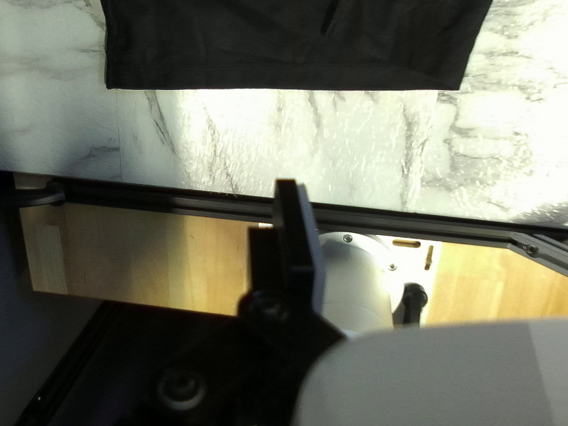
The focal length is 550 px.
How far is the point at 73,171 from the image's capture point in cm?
58.8

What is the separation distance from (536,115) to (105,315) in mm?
764

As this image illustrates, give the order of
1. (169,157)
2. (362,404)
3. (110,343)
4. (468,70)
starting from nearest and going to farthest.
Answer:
1. (362,404)
2. (468,70)
3. (169,157)
4. (110,343)

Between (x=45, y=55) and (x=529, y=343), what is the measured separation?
560mm

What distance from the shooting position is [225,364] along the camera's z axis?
97mm

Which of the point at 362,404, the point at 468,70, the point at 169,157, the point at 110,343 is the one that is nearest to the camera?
the point at 362,404

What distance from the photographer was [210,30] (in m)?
0.507

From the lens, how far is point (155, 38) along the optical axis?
1.689 feet

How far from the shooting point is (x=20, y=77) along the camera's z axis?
547 millimetres

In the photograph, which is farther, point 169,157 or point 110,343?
point 110,343

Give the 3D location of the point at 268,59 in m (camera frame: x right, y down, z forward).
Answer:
(-0.015, -0.143, 0.513)

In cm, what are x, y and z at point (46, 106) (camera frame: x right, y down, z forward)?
(-25.0, -11.2, 55.7)

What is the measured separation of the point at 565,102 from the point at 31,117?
0.515m

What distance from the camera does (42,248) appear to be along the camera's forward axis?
64.9 cm

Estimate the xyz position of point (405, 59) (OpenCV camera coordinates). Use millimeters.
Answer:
(106, -137, 501)

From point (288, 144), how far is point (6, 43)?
0.995 feet

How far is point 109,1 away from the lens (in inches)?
19.55

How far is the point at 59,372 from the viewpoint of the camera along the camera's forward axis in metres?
0.837

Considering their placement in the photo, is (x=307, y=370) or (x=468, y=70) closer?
(x=307, y=370)

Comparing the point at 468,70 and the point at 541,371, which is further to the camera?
the point at 468,70

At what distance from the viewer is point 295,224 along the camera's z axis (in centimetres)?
12.1

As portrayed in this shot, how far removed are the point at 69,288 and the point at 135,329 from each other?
1.031 feet
